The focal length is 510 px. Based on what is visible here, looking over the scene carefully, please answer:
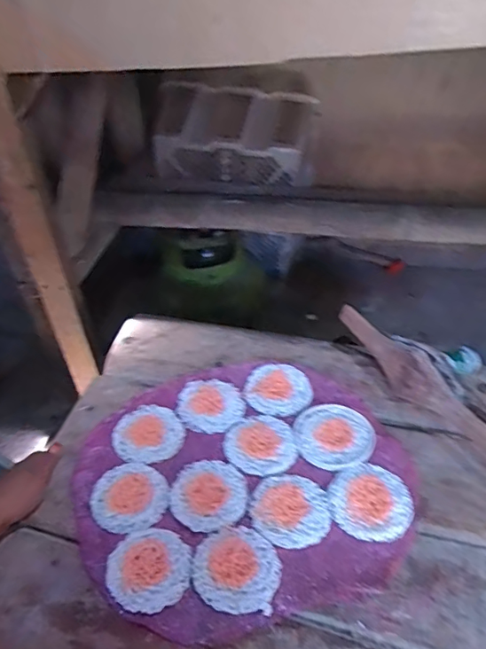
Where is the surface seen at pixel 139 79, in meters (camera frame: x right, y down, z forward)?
(-0.247, -0.575, 1.255)

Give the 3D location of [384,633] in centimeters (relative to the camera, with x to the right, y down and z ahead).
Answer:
(12.3, 26.8, 41.8)

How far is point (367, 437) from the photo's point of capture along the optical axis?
568 mm

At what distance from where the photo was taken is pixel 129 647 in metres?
0.40

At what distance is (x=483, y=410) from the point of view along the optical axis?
0.54 metres

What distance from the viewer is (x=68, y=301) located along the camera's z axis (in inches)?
33.76

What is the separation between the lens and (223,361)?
27.70 inches

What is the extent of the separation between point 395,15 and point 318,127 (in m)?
0.73

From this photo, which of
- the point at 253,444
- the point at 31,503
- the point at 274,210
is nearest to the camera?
the point at 31,503

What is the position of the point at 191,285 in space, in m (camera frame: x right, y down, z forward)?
(-0.114, -0.083, 1.111)

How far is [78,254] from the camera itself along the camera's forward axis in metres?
0.90

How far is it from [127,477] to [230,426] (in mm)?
132

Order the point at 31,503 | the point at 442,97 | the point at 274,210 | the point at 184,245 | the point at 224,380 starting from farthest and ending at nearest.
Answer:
1. the point at 442,97
2. the point at 184,245
3. the point at 274,210
4. the point at 224,380
5. the point at 31,503

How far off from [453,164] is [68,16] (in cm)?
102.3

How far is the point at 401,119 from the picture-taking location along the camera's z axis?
130.2 centimetres

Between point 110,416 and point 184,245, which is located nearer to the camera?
point 110,416

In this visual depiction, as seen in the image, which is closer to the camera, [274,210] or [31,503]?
[31,503]

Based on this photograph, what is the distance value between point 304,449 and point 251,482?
0.07m

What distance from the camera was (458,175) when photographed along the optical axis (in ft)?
4.45

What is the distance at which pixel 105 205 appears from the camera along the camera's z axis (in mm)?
1035

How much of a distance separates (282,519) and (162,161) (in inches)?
33.60

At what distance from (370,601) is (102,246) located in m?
0.75

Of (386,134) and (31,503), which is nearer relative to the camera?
(31,503)
